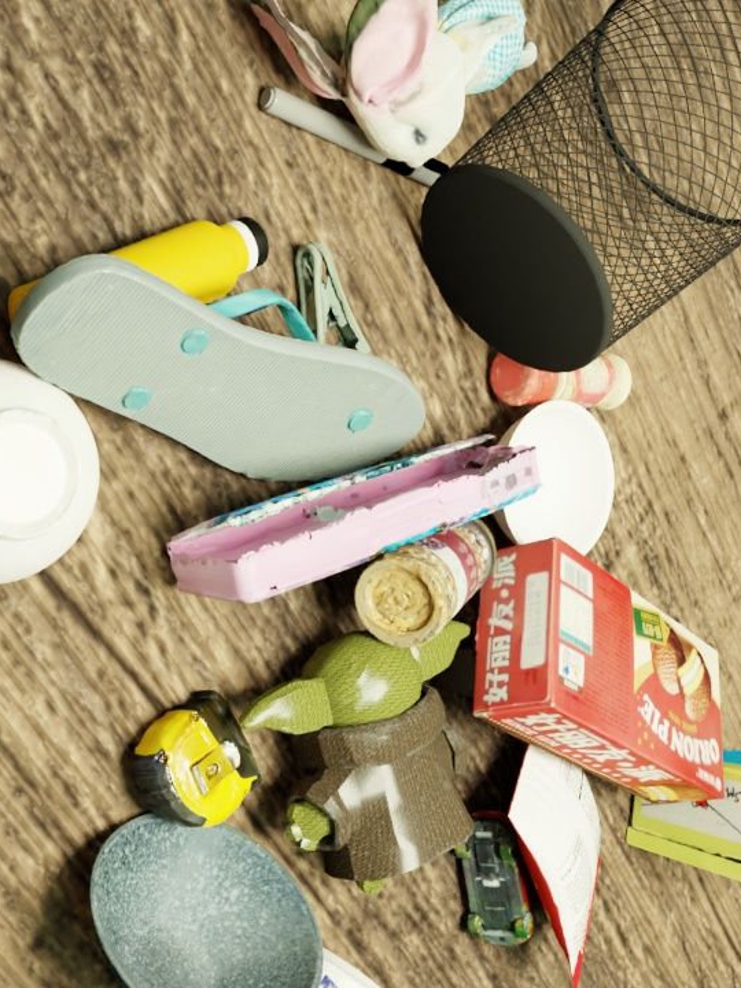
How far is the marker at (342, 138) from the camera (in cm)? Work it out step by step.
Opposite edges: (259, 95), (440, 176)
True span across the view ≈ 12.0 cm
Apparent span = sqrt((440 - 259)^2 + (176 - 95)^2) = 198 px
Focal length ≈ 1260 px
Depth = focal length * true span / apparent span = 1260 * 12.0 / 198 = 76.4 cm
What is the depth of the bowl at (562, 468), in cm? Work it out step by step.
Opposite edges: (572, 402), (573, 548)
True span across the view ≈ 9.9 cm
Apparent span = sqrt((573 - 572)^2 + (548 - 402)^2) = 146 px
Depth = focal length * true span / apparent span = 1260 * 9.9 / 146 = 85.4 cm
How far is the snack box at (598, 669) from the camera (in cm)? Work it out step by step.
Opposite edges: (478, 613), (722, 731)
True span across the view ≈ 18.3 cm
Apparent span = sqrt((722 - 478)^2 + (731 - 613)^2) = 271 px
Depth = focal length * true span / apparent span = 1260 * 18.3 / 271 = 85.1 cm
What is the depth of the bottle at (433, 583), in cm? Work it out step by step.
Opposite edges: (355, 610), (496, 553)
True span across the view ≈ 9.1 cm
Apparent span = sqrt((496 - 355)^2 + (610 - 553)^2) = 152 px
Depth = focal length * true span / apparent span = 1260 * 9.1 / 152 = 75.4 cm
